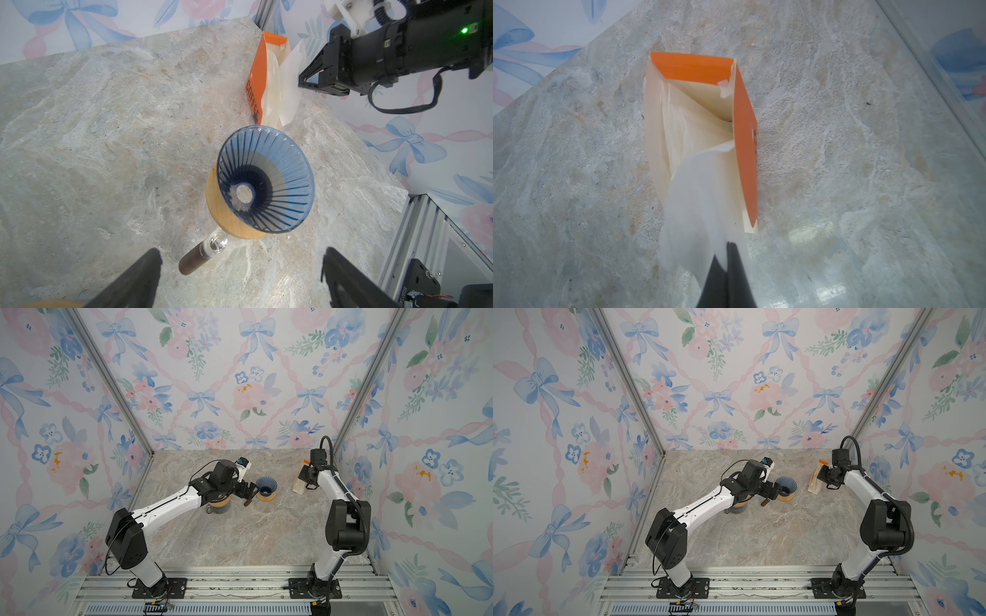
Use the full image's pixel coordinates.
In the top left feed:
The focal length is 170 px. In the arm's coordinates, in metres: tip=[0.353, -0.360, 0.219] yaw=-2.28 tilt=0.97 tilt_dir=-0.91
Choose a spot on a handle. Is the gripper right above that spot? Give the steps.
Handle: pixel (198, 260)
Going straight down, the gripper lands at: (213, 255)
Offset right in the image ≈ -0.014 m
Offset up in the image ≈ -0.004 m
Image right, in the arm's axes = (cos(yaw), sin(yaw)) = (cos(-2.28), sin(-2.28)) = (-0.651, -0.759)
Image up, in the arm's axes = (-sin(yaw), cos(yaw)) = (0.759, -0.651)
Move = offset right × image right + offset up × image up = -0.014 × (-0.651, -0.759) + (-0.004) × (0.759, -0.651) = (0.006, 0.013) m
Goal = tip + move = (0.353, -0.360) + (0.006, 0.013) = (0.359, -0.347) m
Distance to move = √(0.006² + 0.013²) = 0.014 m
Lined up (within 0.02 m)? 0.014 < 0.02, so yes
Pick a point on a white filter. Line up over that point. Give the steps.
White filter: pixel (289, 80)
Going straight down, the gripper lands at: (213, 255)
Offset right in the image ≈ 0.123 m
Offset up in the image ≈ 0.277 m
Image right, in the arm's axes = (cos(yaw), sin(yaw)) = (cos(-2.28), sin(-2.28)) = (-0.651, -0.759)
Image up, in the arm's axes = (-sin(yaw), cos(yaw)) = (0.759, -0.651)
Move = offset right × image right + offset up × image up = 0.123 × (-0.651, -0.759) + 0.277 × (0.759, -0.651) = (0.130, -0.274) m
Goal = tip + move = (0.353, -0.360) + (0.130, -0.274) = (0.483, -0.634) m
Distance to move = √(0.130² + (-0.274)²) = 0.303 m
Already lined up (within 0.02 m)? 0.303 ≥ 0.02, so no
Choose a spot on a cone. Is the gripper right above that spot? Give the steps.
Cone: pixel (265, 181)
Going straight down, the gripper lands at: (213, 255)
Offset right in the image ≈ 0.055 m
Offset up in the image ≈ 0.076 m
Image right, in the arm's axes = (cos(yaw), sin(yaw)) = (cos(-2.28), sin(-2.28)) = (-0.651, -0.759)
Image up, in the arm's axes = (-sin(yaw), cos(yaw)) = (0.759, -0.651)
Move = offset right × image right + offset up × image up = 0.055 × (-0.651, -0.759) + 0.076 × (0.759, -0.651) = (0.022, -0.091) m
Goal = tip + move = (0.353, -0.360) + (0.022, -0.091) = (0.375, -0.451) m
Distance to move = √(0.022² + (-0.091)²) = 0.094 m
Lined up (within 0.02 m)? 0.094 ≥ 0.02, so no
